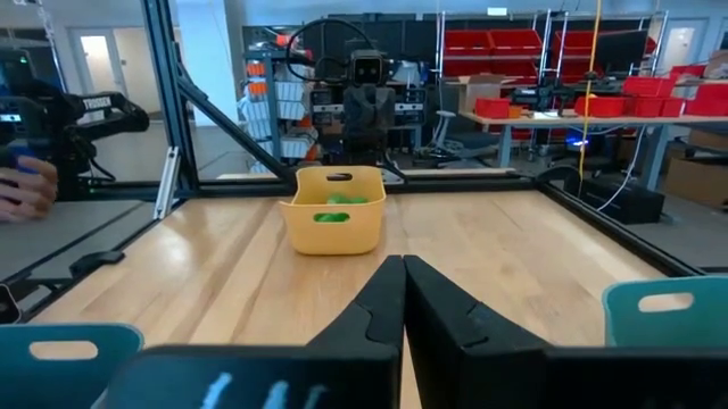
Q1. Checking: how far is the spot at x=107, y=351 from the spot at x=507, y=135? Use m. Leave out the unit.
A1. 2.78

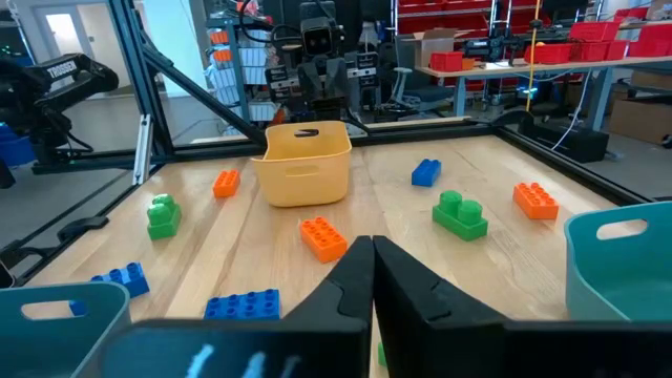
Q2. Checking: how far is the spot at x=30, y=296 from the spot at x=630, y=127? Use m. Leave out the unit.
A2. 3.92

